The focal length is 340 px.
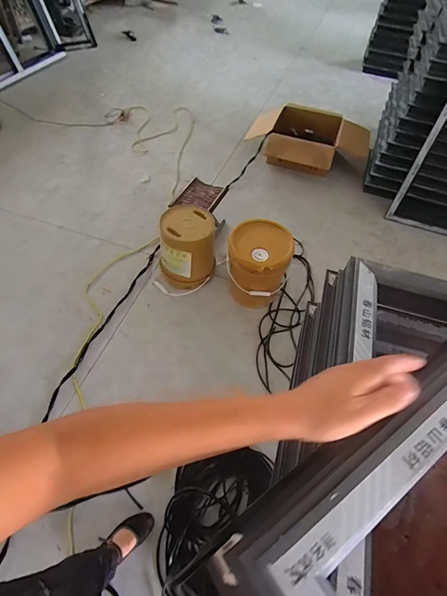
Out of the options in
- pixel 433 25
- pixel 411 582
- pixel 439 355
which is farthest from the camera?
pixel 433 25

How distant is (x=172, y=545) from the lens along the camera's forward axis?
1.152 m

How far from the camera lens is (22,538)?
111.4 centimetres

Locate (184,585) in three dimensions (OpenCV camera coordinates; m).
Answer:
(-0.128, 0.933, 1.091)

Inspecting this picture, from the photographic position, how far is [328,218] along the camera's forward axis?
2.253m

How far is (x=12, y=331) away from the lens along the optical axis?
1.606 m

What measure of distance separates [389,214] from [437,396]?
7.347 ft

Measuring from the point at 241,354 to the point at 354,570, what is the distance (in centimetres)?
136.1

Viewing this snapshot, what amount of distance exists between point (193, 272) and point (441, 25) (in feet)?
6.288

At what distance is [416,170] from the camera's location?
2044 millimetres

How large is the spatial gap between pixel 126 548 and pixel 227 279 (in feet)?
4.082

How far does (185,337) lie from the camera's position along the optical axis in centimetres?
168.3

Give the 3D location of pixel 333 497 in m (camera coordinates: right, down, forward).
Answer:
(0.094, 0.170, 0.286)

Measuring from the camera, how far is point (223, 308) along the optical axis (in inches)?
69.68

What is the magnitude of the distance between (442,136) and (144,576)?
2553 millimetres

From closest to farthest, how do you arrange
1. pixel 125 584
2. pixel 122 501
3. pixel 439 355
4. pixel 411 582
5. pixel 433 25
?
pixel 439 355 → pixel 411 582 → pixel 125 584 → pixel 122 501 → pixel 433 25

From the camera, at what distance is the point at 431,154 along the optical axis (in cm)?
203.6

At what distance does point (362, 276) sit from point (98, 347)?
1.340 m

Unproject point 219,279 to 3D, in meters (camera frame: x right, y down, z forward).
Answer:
(-0.024, -0.103, 1.845)

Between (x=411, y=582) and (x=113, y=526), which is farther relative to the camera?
(x=113, y=526)

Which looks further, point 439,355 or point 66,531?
point 66,531

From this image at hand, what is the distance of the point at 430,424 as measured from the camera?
1.086 feet

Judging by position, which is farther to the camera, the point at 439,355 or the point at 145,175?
the point at 145,175
